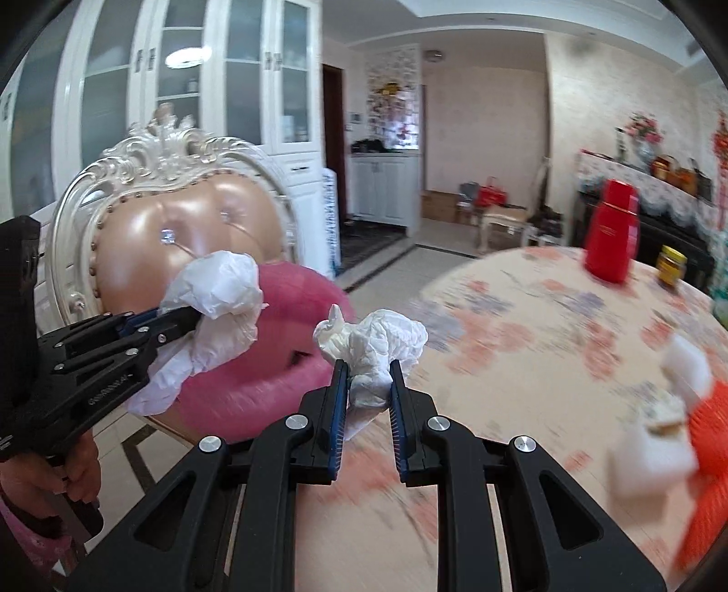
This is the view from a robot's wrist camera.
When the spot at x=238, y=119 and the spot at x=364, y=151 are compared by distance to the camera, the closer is the spot at x=238, y=119.
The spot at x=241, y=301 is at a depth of 6.8 inches.
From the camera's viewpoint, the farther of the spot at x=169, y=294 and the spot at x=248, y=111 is the spot at x=248, y=111.
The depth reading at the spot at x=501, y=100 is 109.6 inches.
